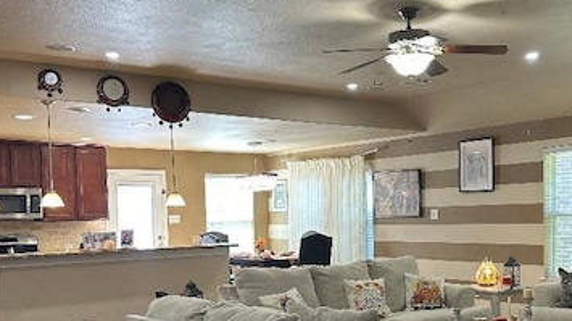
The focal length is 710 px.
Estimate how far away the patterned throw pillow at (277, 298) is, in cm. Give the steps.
Edge pixels: (259, 303), (302, 295)
Real span ≈ 31.2 cm
Span in the image = √((302 - 259)² + (303 - 295)²) = 44 px
Depth = focal length × real span / span in the image = 710 × 31.2 / 44 = 503.5 cm
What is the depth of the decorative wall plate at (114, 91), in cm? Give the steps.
Edge pixels: (112, 73), (112, 108)
Real span ≈ 31.3 cm
Span in the image = 108 - 73 = 35 px
Depth = focal length × real span / span in the image = 710 × 31.3 / 35 = 634.9 cm
